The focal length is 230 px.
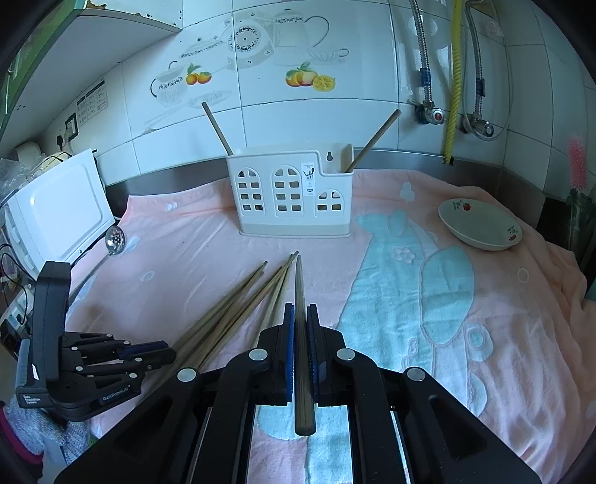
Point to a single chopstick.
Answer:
[299, 290]

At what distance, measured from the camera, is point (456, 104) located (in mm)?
317

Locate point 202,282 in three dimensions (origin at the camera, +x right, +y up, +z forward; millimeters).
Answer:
(-134, -41, 302)

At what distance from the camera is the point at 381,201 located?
1.492 ft

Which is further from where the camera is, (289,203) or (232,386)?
(289,203)

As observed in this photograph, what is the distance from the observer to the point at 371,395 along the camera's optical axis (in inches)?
2.25

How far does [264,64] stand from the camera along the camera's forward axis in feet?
1.134

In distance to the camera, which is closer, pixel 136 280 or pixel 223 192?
pixel 136 280

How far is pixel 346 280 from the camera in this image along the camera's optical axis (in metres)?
0.286

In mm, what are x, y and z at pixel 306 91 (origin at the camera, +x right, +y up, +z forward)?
(19, 327, 378)

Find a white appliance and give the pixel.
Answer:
[56,212]

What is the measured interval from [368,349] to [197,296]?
21.8 centimetres

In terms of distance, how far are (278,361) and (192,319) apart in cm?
21.3

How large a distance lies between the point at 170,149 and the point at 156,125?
3.16 inches

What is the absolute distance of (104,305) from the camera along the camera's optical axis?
26.2 cm

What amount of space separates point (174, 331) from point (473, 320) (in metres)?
0.355

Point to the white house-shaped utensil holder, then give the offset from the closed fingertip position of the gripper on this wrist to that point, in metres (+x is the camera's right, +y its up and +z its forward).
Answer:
[294, 194], offset (-0.005, 0.124, 0.204)

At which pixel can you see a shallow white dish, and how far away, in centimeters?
(481,223), 34.9 centimeters

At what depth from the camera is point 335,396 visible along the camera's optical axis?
65 mm

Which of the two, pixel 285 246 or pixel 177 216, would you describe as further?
pixel 177 216

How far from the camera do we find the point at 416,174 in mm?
421
